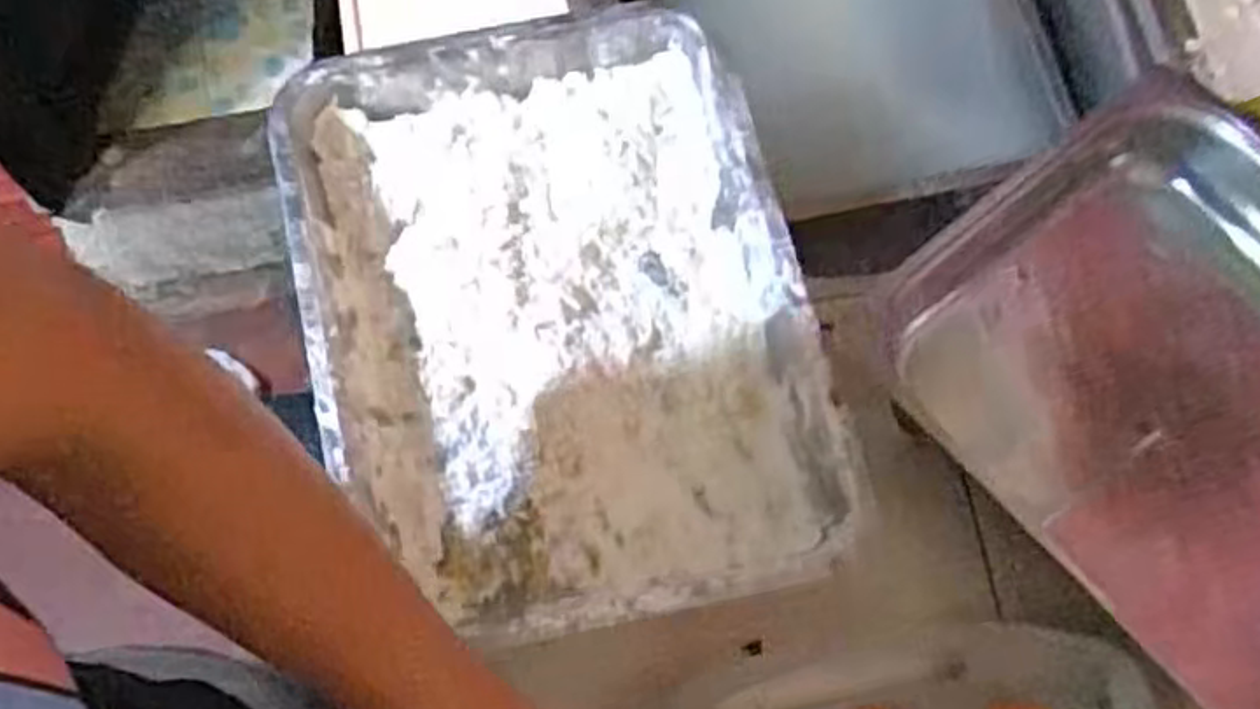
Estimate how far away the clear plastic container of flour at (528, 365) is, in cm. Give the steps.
Opposite edges: (504, 27), (621, 624)
Real size ≈ 33.9 cm
Apparent size = √((621 - 504)² + (624 - 27)²) = 608 px
Focal length ≈ 1040 px
Depth = focal length · real size / apparent size = 1040 · 33.9 / 608 = 58.0 cm
